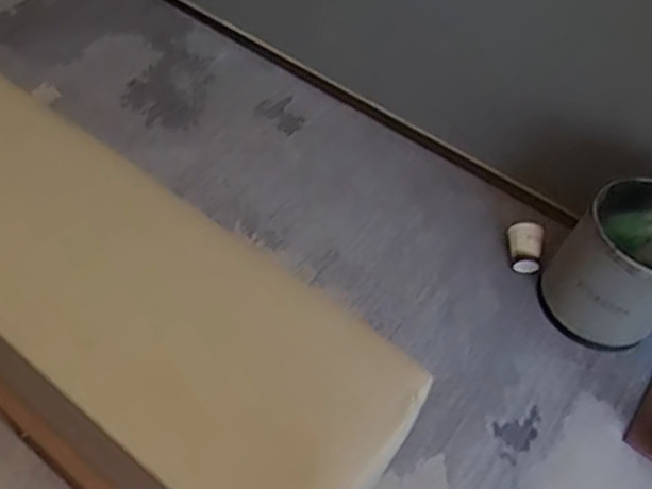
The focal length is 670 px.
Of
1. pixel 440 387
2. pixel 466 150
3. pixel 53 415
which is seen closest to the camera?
pixel 53 415

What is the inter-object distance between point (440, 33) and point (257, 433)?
1012 mm

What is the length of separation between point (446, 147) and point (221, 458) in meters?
1.14

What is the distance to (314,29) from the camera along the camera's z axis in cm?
176.4

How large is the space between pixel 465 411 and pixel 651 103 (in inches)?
25.11

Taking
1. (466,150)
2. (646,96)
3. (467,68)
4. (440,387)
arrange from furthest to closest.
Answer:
(466,150), (467,68), (440,387), (646,96)

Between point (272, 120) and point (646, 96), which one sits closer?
point (646, 96)

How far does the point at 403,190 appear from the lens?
162.1cm

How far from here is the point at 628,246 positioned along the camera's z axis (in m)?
1.27

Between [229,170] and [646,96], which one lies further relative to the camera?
[229,170]

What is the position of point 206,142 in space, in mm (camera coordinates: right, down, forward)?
(-292, -249, 1631)

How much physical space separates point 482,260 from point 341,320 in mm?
727

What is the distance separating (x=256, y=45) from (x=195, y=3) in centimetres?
25.8

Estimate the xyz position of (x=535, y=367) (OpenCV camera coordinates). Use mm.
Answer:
(415, 245, 1392)

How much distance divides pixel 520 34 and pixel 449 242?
0.45 metres

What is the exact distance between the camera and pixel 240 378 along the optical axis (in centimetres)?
80.8

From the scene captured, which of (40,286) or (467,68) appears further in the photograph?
(467,68)

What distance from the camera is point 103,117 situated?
5.300ft

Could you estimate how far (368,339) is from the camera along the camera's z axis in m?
0.87

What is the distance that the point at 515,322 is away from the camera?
57.28 inches

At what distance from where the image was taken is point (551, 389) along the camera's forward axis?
1373 millimetres

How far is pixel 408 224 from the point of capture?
155.1 cm

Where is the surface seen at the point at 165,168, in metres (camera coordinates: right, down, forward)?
(-0.376, -0.178, 1.551)
